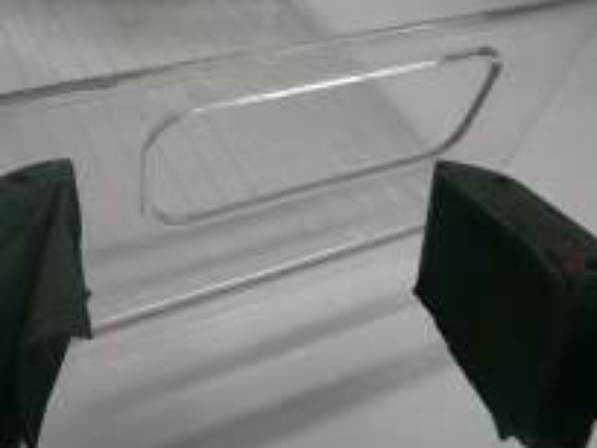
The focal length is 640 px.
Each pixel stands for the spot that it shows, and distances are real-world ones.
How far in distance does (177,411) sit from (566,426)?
8.9 centimetres

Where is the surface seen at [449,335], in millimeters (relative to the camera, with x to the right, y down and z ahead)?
(23, 18, 103)

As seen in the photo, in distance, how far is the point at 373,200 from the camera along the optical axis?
207 mm

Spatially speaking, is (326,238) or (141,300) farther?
(326,238)

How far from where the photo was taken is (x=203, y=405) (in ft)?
0.487

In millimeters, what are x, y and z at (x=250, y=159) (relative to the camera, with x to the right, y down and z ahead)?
(-16, -21, 207)

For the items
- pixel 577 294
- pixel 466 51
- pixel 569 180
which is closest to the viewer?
pixel 577 294

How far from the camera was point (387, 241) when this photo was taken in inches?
7.74

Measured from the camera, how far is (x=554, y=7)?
0.482 ft

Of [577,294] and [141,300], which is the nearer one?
[577,294]

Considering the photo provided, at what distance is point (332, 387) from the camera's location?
160 millimetres

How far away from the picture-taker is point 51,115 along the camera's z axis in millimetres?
97

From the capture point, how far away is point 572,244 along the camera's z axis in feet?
0.279

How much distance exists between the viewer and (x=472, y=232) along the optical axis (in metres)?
0.096

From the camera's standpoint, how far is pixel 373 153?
222 millimetres

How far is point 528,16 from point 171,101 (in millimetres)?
82

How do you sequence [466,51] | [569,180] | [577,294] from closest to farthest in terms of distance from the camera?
[577,294], [466,51], [569,180]

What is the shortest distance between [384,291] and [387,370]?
0.083 feet

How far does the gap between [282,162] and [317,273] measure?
4.5 centimetres

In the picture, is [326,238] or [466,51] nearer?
[466,51]

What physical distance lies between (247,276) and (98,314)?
4.2 cm

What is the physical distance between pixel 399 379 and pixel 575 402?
0.085m

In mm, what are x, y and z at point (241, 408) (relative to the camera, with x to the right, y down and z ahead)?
(-14, 44, 150)
